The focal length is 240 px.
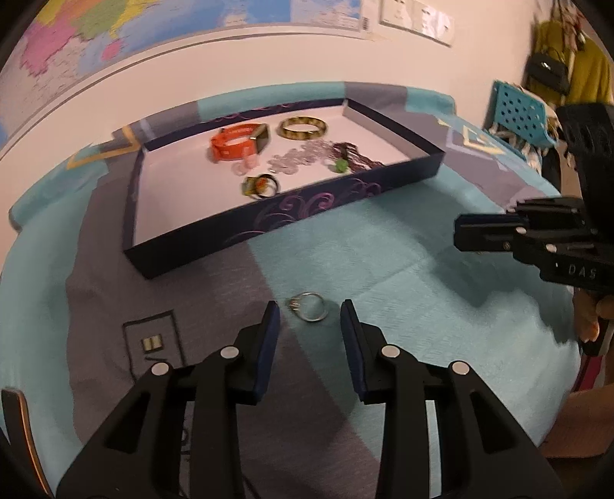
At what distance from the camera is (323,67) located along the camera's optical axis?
0.325 metres

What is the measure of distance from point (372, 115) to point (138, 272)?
323 mm

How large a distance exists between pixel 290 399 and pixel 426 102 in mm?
621

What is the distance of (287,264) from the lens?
15.2 centimetres

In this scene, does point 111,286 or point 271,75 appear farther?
point 271,75

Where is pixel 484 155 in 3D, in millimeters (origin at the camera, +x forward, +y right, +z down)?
(290, 297, -157)

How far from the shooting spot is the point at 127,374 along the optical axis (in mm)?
95

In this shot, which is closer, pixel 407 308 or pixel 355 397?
pixel 355 397

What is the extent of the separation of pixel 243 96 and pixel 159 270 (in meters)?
0.296

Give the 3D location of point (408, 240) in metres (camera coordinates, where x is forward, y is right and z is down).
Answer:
(0.167, 0.076, -0.007)

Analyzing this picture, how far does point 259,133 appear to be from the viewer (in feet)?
0.727

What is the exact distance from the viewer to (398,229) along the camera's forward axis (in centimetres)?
17.4

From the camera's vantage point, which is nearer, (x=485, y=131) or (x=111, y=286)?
(x=111, y=286)

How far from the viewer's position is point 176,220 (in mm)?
173

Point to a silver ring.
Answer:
[309, 306]

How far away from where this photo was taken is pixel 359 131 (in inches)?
11.29

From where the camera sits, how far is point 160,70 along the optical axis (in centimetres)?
21.7

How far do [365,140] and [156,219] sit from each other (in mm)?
252
